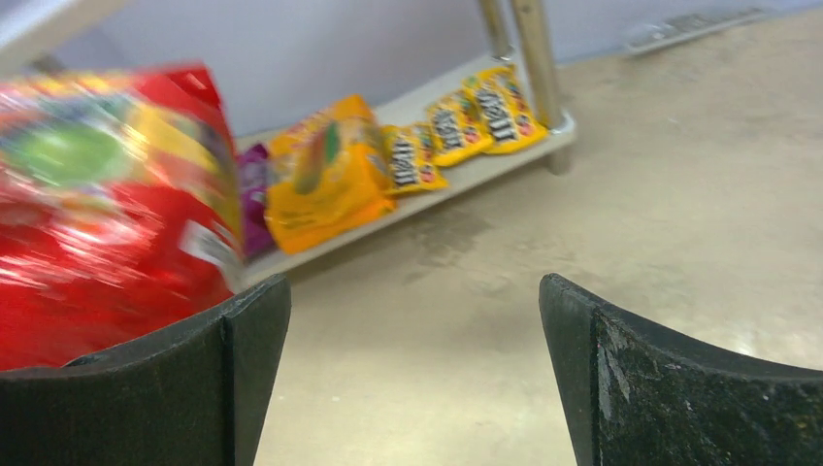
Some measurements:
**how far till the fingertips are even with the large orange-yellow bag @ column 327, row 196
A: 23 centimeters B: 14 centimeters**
A

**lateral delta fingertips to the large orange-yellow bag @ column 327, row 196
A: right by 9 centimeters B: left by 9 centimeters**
B

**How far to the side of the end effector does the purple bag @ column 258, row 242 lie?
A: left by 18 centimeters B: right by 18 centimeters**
A

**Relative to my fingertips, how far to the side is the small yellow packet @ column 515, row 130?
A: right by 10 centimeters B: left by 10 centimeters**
A

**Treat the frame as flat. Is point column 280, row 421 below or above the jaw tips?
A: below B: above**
A

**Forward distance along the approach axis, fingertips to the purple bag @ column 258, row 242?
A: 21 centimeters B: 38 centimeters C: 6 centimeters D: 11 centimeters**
A

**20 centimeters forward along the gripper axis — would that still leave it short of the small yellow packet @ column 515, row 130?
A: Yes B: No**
A

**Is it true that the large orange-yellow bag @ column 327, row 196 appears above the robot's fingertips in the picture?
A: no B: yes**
B

